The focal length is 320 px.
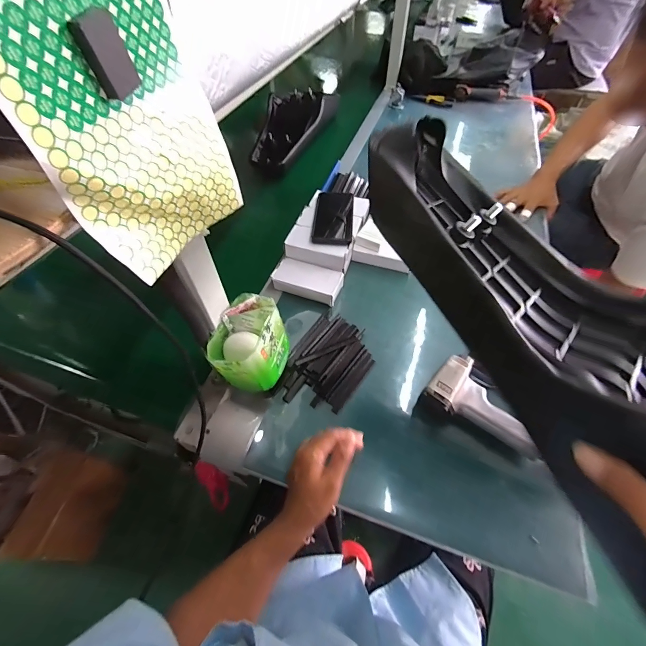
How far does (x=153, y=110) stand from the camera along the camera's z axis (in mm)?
239

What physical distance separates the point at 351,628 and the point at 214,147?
576mm

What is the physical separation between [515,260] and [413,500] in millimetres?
375

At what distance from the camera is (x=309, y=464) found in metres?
0.37

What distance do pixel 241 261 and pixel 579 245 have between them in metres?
1.02

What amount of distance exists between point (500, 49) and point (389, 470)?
157.6cm

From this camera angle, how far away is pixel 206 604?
0.32m

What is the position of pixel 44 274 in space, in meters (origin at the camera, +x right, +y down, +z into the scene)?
(-0.619, -0.108, 0.710)

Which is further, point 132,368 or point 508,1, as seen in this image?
point 508,1

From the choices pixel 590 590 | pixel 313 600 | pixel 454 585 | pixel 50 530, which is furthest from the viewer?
pixel 50 530

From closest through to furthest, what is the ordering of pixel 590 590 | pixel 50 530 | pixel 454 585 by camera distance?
pixel 590 590
pixel 454 585
pixel 50 530

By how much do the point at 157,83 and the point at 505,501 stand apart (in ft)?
1.88

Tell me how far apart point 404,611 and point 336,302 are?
49.3cm

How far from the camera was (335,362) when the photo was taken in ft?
1.69

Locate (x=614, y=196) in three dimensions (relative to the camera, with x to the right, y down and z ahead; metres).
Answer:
(0.714, -0.309, 0.783)

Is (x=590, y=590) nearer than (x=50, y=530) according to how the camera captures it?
Yes

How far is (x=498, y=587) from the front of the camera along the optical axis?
0.99 metres

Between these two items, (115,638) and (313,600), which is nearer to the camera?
(115,638)

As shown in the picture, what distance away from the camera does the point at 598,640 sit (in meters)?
0.84

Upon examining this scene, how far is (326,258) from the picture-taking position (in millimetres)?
609

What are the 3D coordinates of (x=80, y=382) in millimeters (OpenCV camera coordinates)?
(-702, 172, 927)

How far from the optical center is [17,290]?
0.68 m

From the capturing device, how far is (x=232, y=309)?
429 millimetres
